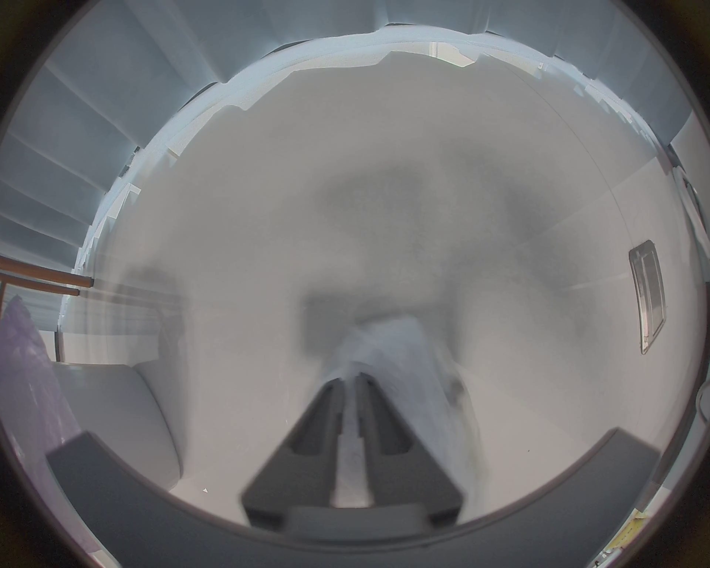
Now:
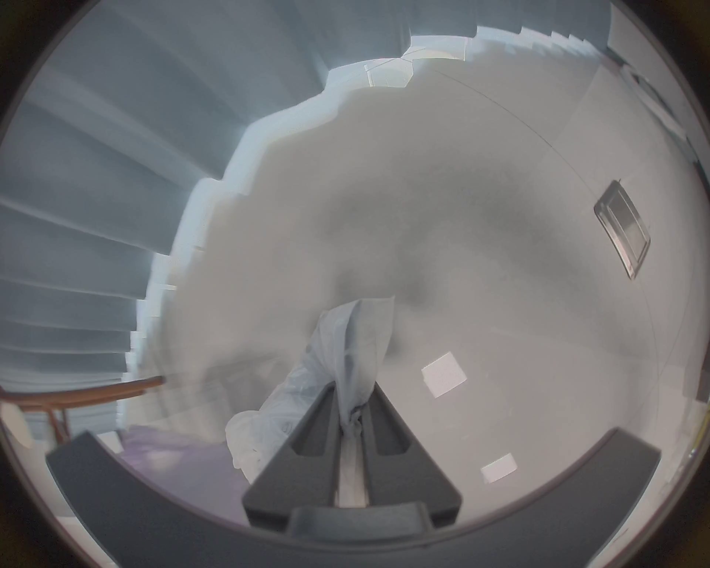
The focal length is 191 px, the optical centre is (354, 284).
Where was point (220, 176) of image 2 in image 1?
[225, 81]
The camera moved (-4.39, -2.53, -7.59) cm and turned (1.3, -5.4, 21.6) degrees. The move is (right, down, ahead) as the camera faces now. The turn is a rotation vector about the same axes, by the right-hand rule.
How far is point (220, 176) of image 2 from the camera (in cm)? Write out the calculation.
In image 1: (225, 81)
Lens distortion: too large to triangulate
Depth by eye: about 28.0 cm
